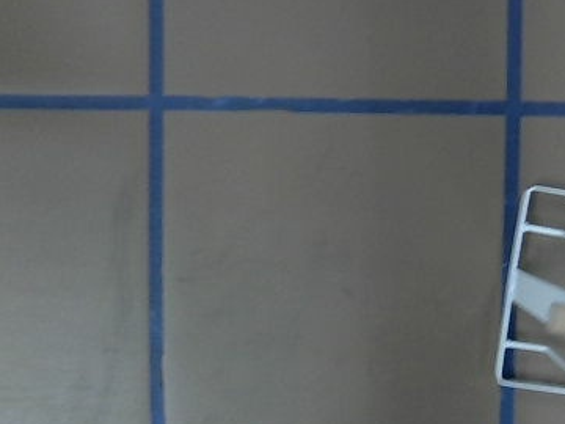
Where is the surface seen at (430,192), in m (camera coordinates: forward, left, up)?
(0.480, -0.098, 0.013)

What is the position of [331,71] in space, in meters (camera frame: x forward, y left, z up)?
(0.490, -0.033, 0.092)

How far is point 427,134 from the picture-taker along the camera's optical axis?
1.578 feet

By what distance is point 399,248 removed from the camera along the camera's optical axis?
0.483 metres

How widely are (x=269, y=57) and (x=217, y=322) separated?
0.594 ft

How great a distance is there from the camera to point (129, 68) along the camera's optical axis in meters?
0.509

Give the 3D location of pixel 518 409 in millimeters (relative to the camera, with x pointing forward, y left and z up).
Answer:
(471, -158, -132)

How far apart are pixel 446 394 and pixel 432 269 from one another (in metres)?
0.086

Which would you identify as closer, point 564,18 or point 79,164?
point 564,18

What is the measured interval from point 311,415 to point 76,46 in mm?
295

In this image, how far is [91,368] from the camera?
1.681ft

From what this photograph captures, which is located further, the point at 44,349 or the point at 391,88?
the point at 44,349

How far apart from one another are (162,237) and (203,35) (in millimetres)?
138

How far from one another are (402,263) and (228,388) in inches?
5.79

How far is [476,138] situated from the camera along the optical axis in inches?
18.76

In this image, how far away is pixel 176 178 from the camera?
19.86 inches

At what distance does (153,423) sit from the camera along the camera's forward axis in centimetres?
50.6

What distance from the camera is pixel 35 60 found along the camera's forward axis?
518 mm

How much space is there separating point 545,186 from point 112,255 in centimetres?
29.5

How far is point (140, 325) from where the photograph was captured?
0.508 metres
